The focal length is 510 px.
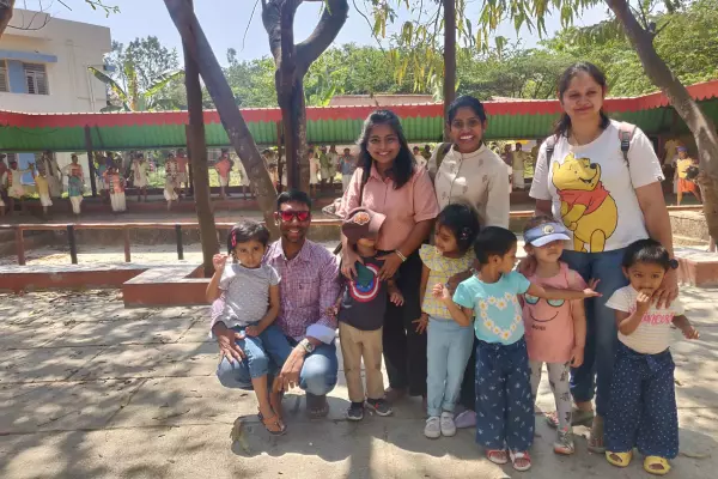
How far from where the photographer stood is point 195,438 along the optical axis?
2662 millimetres

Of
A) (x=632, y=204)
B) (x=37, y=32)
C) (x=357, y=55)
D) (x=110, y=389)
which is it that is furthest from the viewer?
(x=357, y=55)

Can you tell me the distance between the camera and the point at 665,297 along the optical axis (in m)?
2.12

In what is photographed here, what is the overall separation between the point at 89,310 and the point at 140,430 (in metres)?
2.90

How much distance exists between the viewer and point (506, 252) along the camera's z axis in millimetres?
2246

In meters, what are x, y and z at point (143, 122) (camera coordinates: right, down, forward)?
(-5.59, -3.02, 13.11)

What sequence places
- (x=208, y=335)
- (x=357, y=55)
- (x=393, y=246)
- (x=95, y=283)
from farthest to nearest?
(x=357, y=55) → (x=95, y=283) → (x=208, y=335) → (x=393, y=246)

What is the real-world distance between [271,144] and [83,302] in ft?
27.0

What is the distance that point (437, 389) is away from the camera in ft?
8.48

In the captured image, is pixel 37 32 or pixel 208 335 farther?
pixel 37 32

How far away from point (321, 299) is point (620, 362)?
58.1 inches

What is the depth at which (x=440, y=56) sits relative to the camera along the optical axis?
6.11 meters

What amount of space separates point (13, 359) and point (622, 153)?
435 centimetres

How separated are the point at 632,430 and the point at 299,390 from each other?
183 centimetres

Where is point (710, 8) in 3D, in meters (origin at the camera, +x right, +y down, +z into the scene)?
(9.37, -6.14, 13.52)

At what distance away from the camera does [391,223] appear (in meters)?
2.61

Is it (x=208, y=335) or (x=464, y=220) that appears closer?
(x=464, y=220)

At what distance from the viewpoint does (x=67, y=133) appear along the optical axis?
529 inches

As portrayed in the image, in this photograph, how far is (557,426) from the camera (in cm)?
251

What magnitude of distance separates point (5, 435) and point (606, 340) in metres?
3.17

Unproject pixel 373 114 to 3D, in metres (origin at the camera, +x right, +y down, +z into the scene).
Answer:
(0.08, -0.65, 2.62)

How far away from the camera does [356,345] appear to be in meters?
2.72

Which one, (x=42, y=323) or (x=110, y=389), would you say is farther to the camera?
(x=42, y=323)
